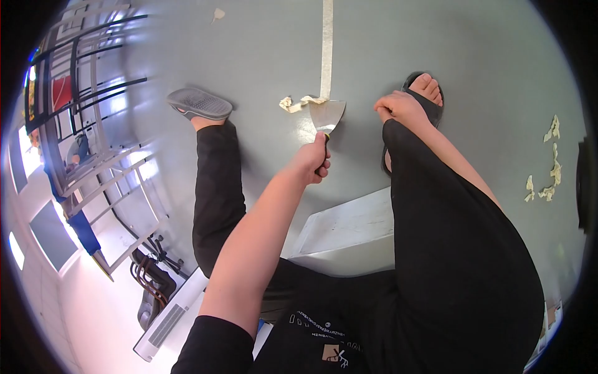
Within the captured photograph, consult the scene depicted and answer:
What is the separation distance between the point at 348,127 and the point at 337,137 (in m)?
0.047

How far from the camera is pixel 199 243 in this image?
1.520ft

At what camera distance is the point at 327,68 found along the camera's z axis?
404mm

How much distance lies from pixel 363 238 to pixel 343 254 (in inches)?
2.31

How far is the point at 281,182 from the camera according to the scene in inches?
12.94

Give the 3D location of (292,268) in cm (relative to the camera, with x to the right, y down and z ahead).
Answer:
(-1.8, 21.7, 46.6)

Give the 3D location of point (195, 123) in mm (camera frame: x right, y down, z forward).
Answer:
(-346, -203, 546)

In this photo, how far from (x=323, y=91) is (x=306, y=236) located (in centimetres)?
40.8

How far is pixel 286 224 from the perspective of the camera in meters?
0.319

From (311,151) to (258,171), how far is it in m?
0.288

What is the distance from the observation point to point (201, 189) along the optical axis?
517 millimetres

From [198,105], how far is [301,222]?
1.718 feet

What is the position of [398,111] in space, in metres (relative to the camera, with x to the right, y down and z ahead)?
(0.174, -0.128, 0.286)

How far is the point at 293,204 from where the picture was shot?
0.337 m

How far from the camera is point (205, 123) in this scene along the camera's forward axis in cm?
54.4

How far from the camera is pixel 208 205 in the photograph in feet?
1.633

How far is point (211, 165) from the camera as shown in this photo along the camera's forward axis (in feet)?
1.728
